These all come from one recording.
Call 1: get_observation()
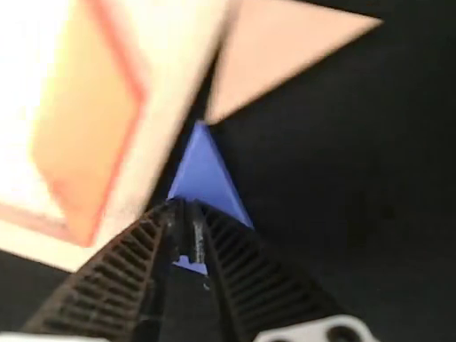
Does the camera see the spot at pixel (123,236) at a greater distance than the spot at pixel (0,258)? no
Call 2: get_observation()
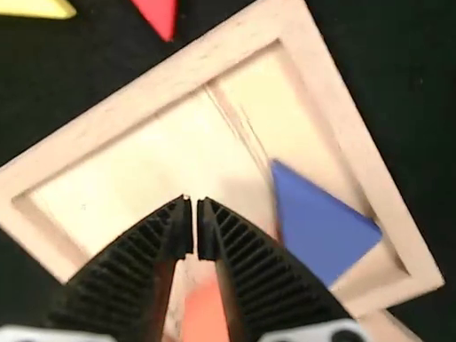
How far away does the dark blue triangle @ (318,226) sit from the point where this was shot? 143 millimetres
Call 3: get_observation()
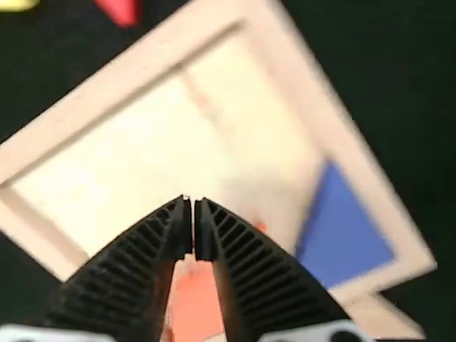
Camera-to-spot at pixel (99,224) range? 153 millimetres
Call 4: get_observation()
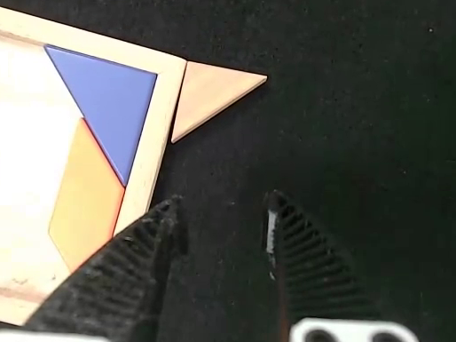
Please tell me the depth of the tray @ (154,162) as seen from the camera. 167 millimetres
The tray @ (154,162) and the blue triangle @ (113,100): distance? 33 millimetres
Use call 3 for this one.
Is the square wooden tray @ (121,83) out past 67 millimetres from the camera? yes
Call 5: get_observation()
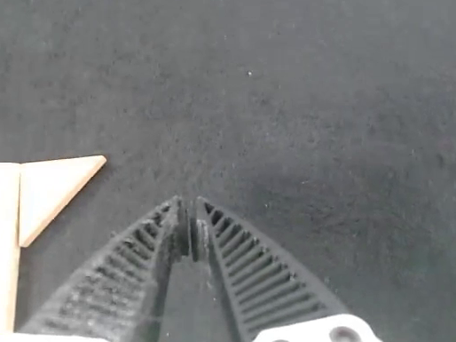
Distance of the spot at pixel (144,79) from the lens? 194 millimetres
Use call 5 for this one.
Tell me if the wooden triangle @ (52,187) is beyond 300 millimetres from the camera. no
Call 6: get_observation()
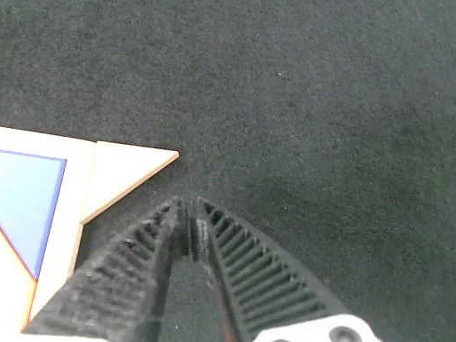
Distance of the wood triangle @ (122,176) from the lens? 169 millimetres
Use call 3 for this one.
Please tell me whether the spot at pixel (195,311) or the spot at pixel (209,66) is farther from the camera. the spot at pixel (195,311)
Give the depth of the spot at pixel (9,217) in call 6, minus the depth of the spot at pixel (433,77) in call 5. -49 millimetres
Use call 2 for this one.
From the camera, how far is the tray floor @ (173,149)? 136 millimetres
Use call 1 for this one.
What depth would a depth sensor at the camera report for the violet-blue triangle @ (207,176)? 119 millimetres
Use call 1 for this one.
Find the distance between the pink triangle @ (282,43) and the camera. 99 millimetres
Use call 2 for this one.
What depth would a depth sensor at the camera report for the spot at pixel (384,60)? 124 millimetres
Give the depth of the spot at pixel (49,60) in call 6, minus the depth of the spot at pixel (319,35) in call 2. 73 millimetres
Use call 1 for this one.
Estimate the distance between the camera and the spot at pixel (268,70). 102 millimetres
